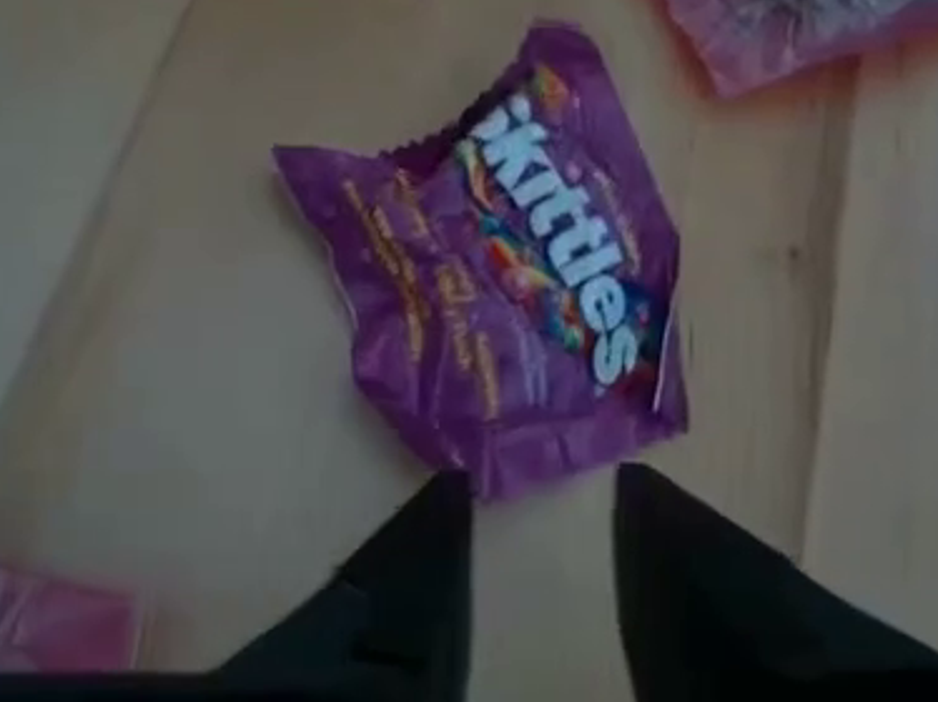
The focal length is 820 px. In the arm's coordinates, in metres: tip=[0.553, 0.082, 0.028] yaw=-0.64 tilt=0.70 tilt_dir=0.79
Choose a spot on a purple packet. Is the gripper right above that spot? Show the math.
Purple packet: at (497, 256)
Spot straight below the gripper: (488, 527)
Gap right in the picture ≈ 0.001 m
Gap up in the picture ≈ 0.047 m
Picture right, in the arm's axes = (cos(yaw), sin(yaw)) = (cos(-0.64), sin(-0.64)) = (0.802, -0.597)
Picture up, in the arm's axes = (-sin(yaw), cos(yaw)) = (0.597, 0.802)
Move = gap right × picture right + gap up × picture up = 0.001 × (0.802, -0.597) + 0.047 × (0.597, 0.802) = (0.029, 0.037) m
New position = tip + move = (0.553, 0.082) + (0.029, 0.037) = (0.582, 0.119) m
Length of the move = √(0.029² + 0.037²) = 0.047 m
Lined up (within 0.02 m)? 0.047 ≥ 0.02, so no
